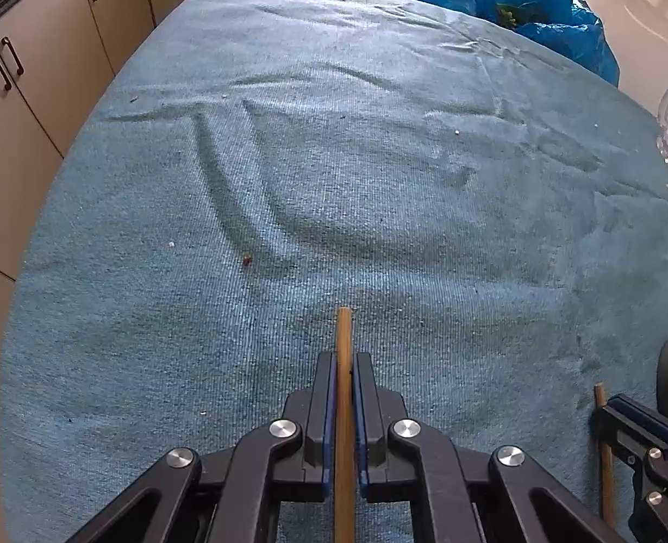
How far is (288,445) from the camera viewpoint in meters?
0.075

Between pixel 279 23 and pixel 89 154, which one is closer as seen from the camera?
pixel 89 154

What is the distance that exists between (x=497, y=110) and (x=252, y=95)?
0.559 feet

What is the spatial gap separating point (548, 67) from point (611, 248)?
22.5 cm

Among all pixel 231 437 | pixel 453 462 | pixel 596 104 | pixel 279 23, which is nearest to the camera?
pixel 453 462

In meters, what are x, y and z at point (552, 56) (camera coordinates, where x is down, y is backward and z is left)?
(-0.257, -0.271, -0.256)

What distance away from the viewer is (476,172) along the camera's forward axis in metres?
0.174

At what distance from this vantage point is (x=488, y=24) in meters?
0.267

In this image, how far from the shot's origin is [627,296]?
15.9cm

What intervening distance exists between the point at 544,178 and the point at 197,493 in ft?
0.785

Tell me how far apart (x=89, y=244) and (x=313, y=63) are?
17.7cm

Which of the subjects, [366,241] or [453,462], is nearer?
[453,462]

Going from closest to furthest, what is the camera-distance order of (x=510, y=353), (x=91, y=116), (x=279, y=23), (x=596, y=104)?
(x=510, y=353)
(x=91, y=116)
(x=279, y=23)
(x=596, y=104)

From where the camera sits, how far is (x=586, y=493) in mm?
110

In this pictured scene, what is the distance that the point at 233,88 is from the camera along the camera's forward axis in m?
0.177

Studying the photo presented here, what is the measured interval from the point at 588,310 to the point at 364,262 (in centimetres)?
13.6

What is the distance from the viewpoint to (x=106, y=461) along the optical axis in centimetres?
9.8

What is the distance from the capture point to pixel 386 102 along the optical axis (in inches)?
7.34

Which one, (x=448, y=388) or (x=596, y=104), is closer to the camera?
(x=448, y=388)

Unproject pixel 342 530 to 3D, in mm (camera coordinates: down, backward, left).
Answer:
(96, -97, -2)

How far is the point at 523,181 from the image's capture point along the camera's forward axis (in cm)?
17.8

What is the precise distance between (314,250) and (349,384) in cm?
5.9

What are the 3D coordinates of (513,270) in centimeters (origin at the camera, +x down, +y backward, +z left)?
(-0.1, -15.3, -9.2)
